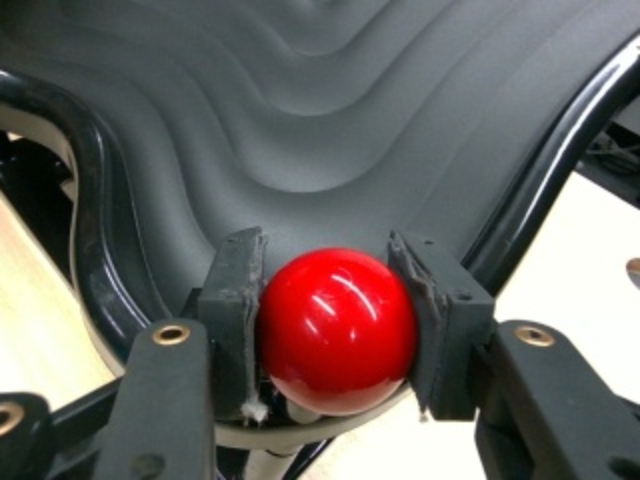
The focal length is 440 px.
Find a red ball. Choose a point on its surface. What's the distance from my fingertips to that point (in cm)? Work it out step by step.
Where the fingertips would meet: at (321, 264), depth ~ 11.2 cm
Red ball: at (337, 331), depth ~ 7.9 cm
Ahead = object depth - fingertip depth = 7.9 - 11.2 = -3.3 cm
Right of the fingertips ~ 0.0 cm
Down from the fingertips ~ 1.0 cm
Total distance = sqrt(ahead**2 + right**2 + down**2) = sqrt((-3.3)**2 + 0.0**2 + 1.0**2) = 3.4 cm
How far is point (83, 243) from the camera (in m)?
0.13
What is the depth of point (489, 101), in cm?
14.1
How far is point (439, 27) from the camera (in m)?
0.15
